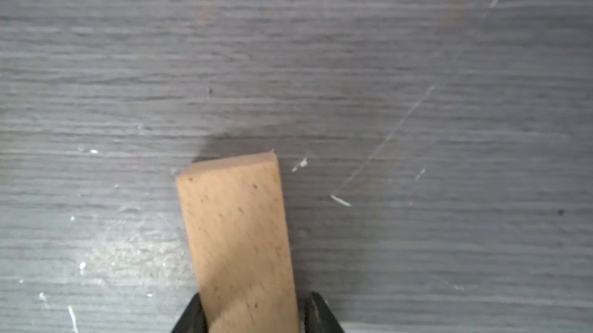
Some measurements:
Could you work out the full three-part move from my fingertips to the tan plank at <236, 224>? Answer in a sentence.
My fingers reach the tan plank at <236, 224> once I move 0.8 centimeters to the left, 3.6 centimeters up and 0.3 centimeters back.
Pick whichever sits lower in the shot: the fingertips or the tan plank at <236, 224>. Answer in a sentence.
The fingertips are lower in the shot.
